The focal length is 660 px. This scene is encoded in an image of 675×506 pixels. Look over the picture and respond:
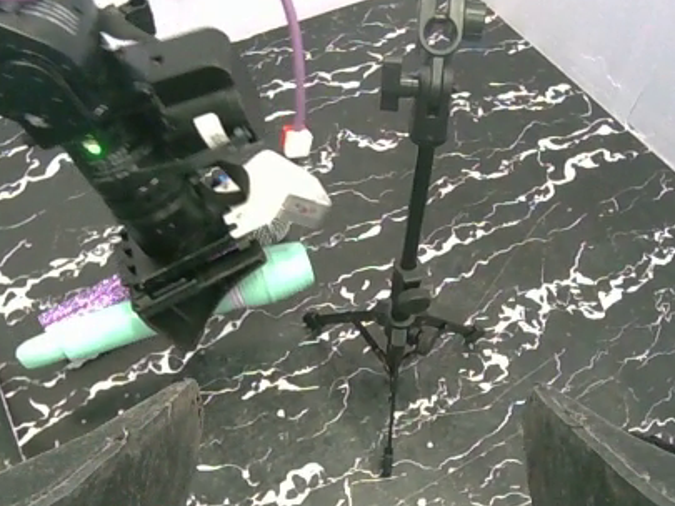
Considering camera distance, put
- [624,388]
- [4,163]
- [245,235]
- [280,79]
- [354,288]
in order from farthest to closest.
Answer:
[280,79] → [4,163] → [354,288] → [624,388] → [245,235]

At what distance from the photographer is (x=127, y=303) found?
514mm

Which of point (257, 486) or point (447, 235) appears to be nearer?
point (257, 486)

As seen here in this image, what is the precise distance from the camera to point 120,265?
477 millimetres

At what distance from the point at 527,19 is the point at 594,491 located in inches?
33.20

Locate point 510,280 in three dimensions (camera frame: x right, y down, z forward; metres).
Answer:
(0.167, 0.027, 0.624)

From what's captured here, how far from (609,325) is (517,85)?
1.120ft

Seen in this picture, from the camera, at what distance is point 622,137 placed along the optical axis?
0.747 metres

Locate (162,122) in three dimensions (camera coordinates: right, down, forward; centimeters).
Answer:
(-10.0, -7.4, 38.6)

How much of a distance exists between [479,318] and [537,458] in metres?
0.478

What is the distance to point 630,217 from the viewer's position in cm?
67.4

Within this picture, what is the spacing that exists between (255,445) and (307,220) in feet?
0.619

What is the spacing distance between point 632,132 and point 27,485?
0.788 metres

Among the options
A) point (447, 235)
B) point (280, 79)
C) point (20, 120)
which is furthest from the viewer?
point (280, 79)

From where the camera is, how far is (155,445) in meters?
0.117

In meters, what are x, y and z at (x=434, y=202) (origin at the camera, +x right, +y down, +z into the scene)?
(0.101, -0.052, 0.686)

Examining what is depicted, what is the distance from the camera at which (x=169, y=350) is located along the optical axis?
1.898 ft

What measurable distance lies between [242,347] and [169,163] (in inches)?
8.71

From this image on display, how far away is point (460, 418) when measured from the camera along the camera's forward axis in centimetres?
53.8

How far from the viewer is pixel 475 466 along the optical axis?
0.512 metres

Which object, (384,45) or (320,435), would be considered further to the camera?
(384,45)

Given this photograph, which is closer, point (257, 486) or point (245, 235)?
point (245, 235)

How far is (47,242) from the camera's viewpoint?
0.654 metres
